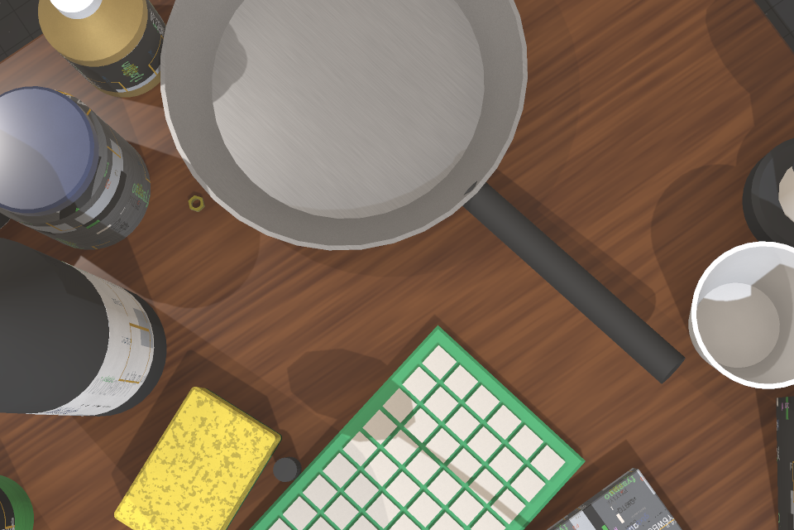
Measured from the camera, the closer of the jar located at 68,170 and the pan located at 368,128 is the jar.
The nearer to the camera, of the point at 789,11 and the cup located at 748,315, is the cup located at 748,315.
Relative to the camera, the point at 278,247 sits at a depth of 91.3 cm.
